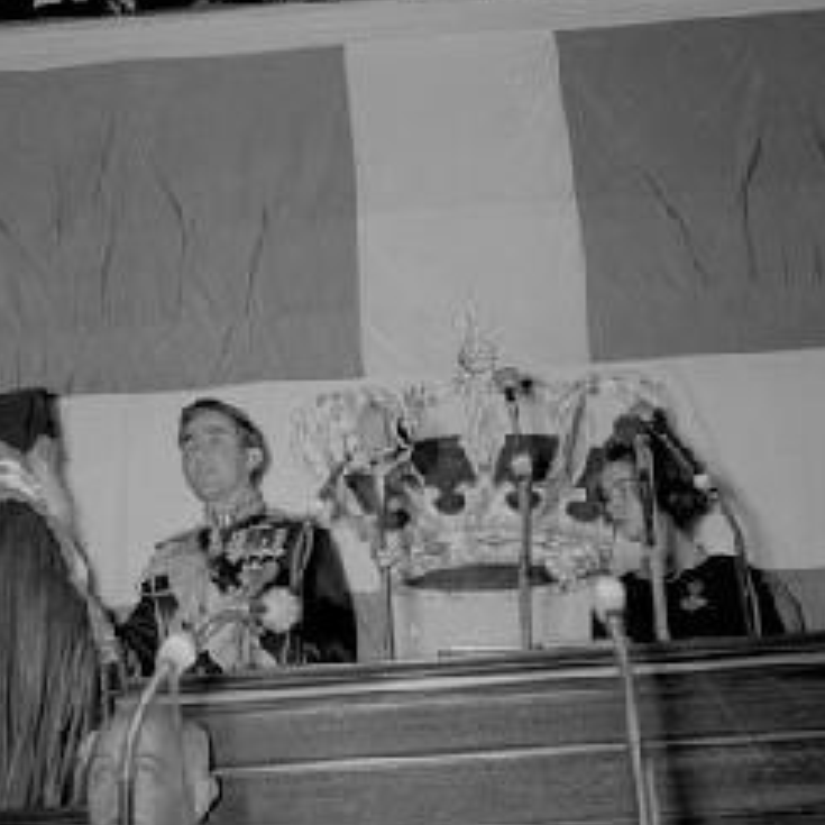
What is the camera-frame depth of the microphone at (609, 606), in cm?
247.3
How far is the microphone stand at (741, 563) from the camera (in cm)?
398.9
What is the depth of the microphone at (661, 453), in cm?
428.1
